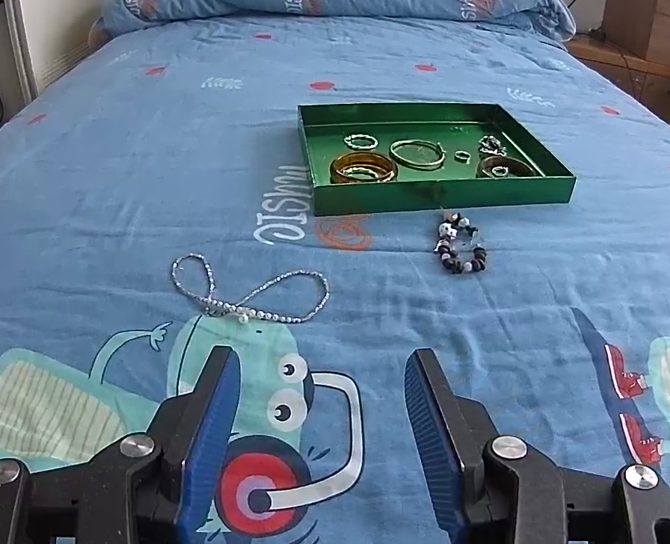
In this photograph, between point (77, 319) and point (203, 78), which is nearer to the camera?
point (77, 319)

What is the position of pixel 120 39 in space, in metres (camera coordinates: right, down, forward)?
(-0.657, -0.704, 1.168)

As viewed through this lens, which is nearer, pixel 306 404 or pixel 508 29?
pixel 306 404

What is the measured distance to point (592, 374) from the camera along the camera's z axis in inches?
12.28

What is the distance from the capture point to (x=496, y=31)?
4.004ft

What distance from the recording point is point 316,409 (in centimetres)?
30.5

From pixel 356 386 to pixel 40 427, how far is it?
240 millimetres

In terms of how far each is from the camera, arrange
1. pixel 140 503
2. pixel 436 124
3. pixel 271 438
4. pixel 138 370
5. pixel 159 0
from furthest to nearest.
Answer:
pixel 159 0 > pixel 436 124 > pixel 138 370 > pixel 271 438 > pixel 140 503

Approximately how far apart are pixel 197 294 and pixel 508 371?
0.257m

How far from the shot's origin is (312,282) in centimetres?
39.0

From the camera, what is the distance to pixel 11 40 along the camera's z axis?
1088 millimetres

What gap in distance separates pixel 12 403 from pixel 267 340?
219 millimetres

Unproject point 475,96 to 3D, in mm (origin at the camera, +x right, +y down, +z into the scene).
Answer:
(247, -302, 736)

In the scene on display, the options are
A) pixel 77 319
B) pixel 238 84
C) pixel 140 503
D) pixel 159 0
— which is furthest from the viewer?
pixel 159 0

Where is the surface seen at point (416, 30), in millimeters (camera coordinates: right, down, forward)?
(231, -662, 1131)

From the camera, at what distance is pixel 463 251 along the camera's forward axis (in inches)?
16.34

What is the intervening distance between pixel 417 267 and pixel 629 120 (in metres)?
0.662

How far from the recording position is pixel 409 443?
287 mm

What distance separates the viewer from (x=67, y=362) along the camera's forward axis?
1.056 ft

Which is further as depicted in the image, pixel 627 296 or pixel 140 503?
pixel 627 296

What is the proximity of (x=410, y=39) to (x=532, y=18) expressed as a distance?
584 mm

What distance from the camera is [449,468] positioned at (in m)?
0.078

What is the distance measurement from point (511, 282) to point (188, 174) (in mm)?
378
